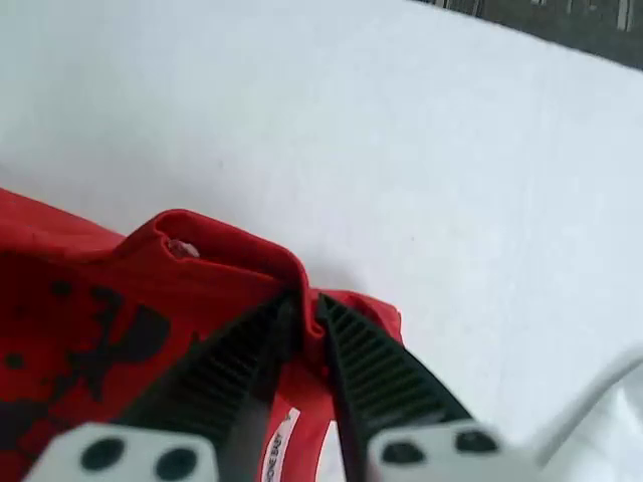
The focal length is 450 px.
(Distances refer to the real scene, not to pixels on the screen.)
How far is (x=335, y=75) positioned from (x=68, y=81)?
0.16 metres

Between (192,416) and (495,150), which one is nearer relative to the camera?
(192,416)

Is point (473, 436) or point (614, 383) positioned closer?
point (473, 436)

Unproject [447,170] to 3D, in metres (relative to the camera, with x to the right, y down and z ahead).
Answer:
(0.071, -0.044, 0.279)

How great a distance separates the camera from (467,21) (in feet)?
0.98

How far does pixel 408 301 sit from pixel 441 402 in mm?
175

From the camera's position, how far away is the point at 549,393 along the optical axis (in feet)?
0.86

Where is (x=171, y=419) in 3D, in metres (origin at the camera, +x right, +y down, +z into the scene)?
(-0.030, 0.033, 0.084)

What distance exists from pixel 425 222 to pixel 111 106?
0.20 m

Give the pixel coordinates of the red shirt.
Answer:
[122, 291]

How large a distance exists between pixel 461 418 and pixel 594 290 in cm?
23.2

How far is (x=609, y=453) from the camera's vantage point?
0.796 feet

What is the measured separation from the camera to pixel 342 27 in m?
0.29

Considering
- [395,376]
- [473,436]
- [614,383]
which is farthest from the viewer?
[614,383]

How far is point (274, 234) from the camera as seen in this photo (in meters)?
0.26

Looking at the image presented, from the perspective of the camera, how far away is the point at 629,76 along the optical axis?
0.30m

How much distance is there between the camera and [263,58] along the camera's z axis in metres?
0.28

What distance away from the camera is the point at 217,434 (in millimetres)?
81
